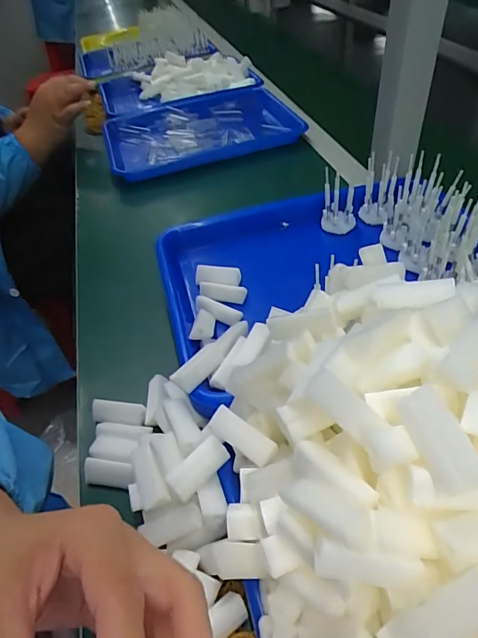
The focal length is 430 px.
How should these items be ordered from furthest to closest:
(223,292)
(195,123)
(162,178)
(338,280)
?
(195,123) > (162,178) > (223,292) > (338,280)

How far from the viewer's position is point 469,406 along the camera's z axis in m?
0.197

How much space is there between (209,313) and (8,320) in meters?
0.717

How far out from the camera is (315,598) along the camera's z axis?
0.688ft

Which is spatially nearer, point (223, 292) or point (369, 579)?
point (369, 579)

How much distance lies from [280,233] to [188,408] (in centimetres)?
26.6

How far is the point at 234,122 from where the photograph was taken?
82.2cm

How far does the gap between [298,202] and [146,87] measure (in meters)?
0.716

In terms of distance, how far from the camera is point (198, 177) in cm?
69.1

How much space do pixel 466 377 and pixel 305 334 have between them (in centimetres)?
10.4

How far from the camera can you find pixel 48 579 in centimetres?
17.9

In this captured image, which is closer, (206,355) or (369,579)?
(369,579)

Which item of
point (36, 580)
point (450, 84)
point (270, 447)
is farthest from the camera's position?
point (450, 84)

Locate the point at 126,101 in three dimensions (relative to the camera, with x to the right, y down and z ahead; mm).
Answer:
(-273, -529, 1040)

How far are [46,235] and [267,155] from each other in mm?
487

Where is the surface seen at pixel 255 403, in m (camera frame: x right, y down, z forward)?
(0.011, 0.056, 0.285)

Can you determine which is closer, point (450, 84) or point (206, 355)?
point (206, 355)

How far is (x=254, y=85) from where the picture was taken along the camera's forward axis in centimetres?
90.6

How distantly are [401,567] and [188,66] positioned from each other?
107.7 centimetres

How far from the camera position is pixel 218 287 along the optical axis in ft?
1.402

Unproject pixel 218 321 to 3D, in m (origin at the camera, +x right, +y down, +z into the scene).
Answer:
(-0.019, 0.002, 0.410)

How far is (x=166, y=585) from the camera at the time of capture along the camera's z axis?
181mm

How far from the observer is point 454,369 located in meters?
0.208
